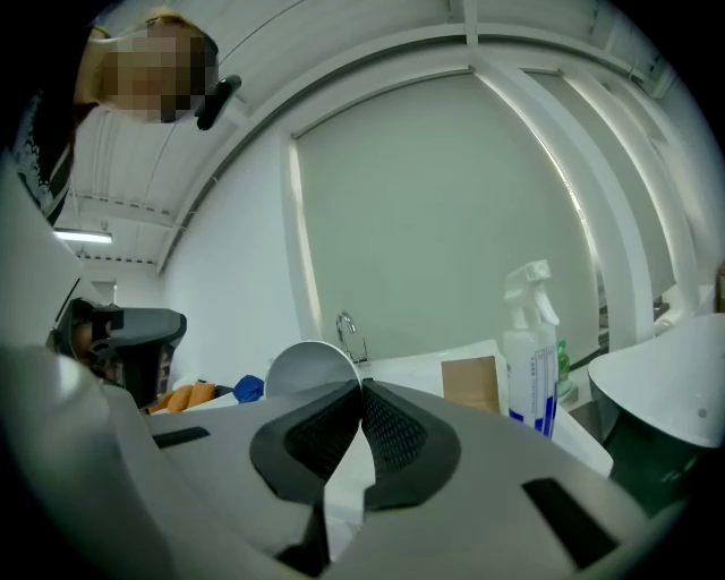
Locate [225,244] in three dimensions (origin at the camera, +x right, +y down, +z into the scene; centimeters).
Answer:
(-104.7, -39.6, 107.5)

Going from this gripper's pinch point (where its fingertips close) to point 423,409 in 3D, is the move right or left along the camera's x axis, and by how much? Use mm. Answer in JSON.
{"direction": "right", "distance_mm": 35}

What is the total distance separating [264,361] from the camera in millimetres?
872

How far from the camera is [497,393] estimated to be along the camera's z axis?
0.27 metres

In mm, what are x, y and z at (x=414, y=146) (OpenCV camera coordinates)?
(287, -836, 757)

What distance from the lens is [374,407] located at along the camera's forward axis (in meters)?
0.09

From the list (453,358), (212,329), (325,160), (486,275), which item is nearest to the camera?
(453,358)

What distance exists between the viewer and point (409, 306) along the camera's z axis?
0.77 meters

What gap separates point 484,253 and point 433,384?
0.60 m

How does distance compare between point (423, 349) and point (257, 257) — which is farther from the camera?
point (257, 257)

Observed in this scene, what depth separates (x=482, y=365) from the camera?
301 mm

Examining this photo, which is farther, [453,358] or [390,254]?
[390,254]

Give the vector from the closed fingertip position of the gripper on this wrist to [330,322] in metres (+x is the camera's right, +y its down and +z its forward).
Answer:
(-0.170, 0.092, 0.805)

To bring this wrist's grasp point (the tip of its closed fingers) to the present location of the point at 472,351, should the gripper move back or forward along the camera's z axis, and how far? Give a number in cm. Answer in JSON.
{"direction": "forward", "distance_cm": 38.0}

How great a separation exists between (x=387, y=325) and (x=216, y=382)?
1.56m

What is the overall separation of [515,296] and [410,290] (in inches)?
24.73

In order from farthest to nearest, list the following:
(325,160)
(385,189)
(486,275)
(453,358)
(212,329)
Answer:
(212,329) → (325,160) → (385,189) → (486,275) → (453,358)

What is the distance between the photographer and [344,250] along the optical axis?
2.925 feet

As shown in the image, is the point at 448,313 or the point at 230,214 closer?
the point at 448,313

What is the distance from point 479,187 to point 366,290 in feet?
2.52

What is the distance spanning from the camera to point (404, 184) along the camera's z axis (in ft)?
2.56

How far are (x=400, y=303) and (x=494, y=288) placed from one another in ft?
1.42

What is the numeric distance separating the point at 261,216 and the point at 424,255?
0.98 m

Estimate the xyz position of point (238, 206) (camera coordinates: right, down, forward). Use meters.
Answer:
(-0.943, -0.676, 1.042)

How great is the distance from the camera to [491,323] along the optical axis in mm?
647

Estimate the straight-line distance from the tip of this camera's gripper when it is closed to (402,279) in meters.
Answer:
0.72

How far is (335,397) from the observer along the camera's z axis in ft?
0.27
